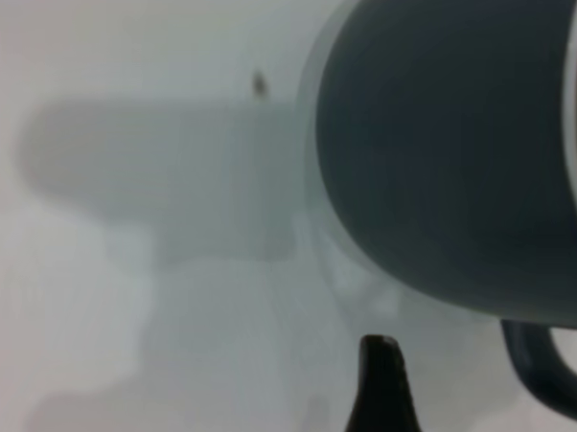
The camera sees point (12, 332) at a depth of 14.3 cm.
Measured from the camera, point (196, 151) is 15.5 cm away.
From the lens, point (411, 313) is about 18.2 cm away.
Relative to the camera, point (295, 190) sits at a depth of 16.6 cm.
